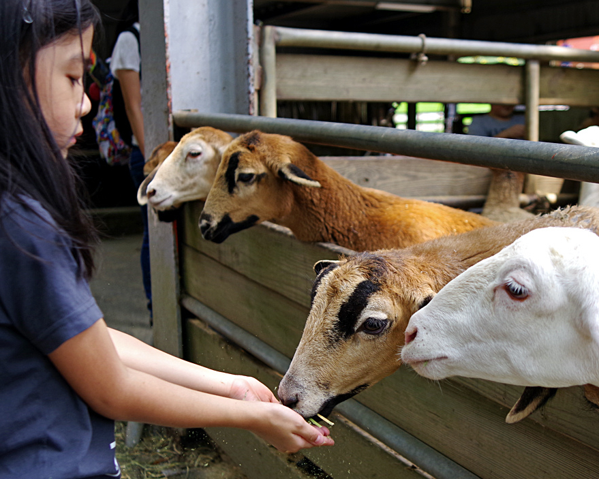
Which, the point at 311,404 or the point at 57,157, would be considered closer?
the point at 57,157

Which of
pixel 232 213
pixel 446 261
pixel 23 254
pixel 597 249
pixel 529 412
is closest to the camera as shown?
pixel 23 254

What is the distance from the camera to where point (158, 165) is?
3633 mm

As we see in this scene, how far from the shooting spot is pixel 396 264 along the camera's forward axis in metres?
1.71

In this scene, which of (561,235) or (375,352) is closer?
(561,235)

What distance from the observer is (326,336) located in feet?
5.51

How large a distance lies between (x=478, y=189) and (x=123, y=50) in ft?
8.65

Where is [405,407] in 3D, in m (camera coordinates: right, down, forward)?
(0.36, 0.56, 2.17)

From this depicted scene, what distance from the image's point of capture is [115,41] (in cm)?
445

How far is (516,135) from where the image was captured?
5.12 meters

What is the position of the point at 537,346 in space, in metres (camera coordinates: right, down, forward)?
(0.47, 0.21, 1.28)

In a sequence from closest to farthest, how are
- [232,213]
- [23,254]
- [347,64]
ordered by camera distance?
[23,254] < [232,213] < [347,64]

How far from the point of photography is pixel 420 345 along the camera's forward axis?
4.62 ft

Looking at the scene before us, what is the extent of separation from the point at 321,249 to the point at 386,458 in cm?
79

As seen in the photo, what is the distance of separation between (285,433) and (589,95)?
4502 millimetres

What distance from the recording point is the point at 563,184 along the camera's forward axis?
5092mm

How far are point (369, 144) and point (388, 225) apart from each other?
84 centimetres

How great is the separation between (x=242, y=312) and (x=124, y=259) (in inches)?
208

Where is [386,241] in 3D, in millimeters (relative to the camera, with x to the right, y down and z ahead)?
(366, 9, 2751)

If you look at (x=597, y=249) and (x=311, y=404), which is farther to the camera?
(x=311, y=404)

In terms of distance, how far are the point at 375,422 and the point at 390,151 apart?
99cm

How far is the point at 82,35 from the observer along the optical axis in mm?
1229

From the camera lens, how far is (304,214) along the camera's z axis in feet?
9.35
